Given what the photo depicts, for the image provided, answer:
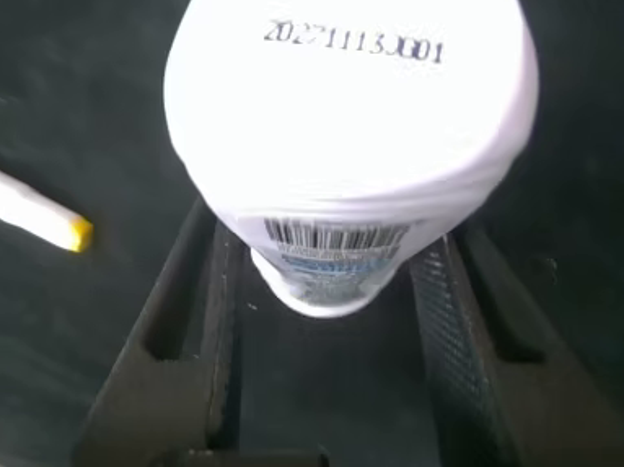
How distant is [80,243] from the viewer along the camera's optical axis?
21.8 cm

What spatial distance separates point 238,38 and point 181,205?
0.140m

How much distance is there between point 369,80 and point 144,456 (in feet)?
0.192

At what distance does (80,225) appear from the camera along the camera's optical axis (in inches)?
8.54

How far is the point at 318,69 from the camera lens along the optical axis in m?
0.068

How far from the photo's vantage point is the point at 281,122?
0.068 metres

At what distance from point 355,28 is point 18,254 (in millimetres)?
229

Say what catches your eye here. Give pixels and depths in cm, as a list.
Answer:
- white bottle [349, 67]: 6.7 cm

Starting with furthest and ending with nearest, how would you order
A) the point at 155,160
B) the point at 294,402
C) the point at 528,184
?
the point at 294,402 > the point at 155,160 > the point at 528,184

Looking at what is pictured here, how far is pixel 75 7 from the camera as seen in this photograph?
172 millimetres

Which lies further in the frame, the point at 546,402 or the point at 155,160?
the point at 155,160

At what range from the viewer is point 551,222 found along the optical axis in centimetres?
17.0

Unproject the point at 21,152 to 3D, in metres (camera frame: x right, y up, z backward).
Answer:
(-0.119, 0.033, -0.210)

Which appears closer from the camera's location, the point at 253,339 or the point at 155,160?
the point at 155,160

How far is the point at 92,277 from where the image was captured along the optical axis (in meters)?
0.237

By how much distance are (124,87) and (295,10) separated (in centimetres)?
13.3

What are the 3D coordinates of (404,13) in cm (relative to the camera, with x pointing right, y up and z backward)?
(1.2, 2.8, -6.8)

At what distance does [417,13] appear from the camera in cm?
6.8
